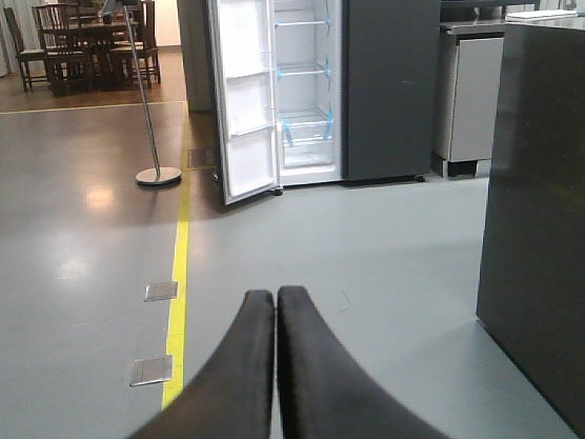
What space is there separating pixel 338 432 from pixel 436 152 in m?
3.038

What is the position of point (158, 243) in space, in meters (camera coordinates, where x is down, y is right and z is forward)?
(0.106, -0.585, 2.256)

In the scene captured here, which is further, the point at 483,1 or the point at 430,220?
the point at 483,1

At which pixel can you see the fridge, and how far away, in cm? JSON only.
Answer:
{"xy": [391, 67], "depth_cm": 256.8}

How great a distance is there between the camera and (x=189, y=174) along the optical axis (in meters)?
3.095

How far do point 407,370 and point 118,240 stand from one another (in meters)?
1.411

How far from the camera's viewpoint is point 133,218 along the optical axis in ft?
8.263

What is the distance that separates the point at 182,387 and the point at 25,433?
1.297 feet

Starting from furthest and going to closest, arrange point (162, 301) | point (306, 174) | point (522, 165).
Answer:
point (306, 174) → point (162, 301) → point (522, 165)

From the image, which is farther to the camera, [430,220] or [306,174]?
[306,174]

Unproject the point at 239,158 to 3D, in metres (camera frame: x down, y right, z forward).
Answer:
(-0.290, -0.253, 2.455)

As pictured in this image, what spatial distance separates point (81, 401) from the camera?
4.644 feet

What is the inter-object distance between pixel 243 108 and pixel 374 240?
33.34 inches

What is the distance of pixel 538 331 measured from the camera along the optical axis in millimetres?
1371

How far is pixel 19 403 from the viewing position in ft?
4.640

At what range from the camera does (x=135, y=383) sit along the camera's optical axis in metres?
1.469

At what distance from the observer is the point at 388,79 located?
101.95 inches

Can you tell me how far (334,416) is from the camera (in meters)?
0.070
